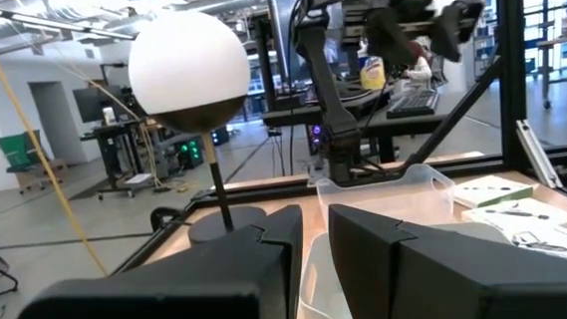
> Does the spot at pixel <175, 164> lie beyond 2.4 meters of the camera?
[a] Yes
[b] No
a
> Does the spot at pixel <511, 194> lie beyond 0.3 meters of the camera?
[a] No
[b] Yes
b
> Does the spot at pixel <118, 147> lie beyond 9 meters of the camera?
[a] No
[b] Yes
a
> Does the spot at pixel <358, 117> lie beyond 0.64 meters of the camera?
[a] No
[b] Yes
b
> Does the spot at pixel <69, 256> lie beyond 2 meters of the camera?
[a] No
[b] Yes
b
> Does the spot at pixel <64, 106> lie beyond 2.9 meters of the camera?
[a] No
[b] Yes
b
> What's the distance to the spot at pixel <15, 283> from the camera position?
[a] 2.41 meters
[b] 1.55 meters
a
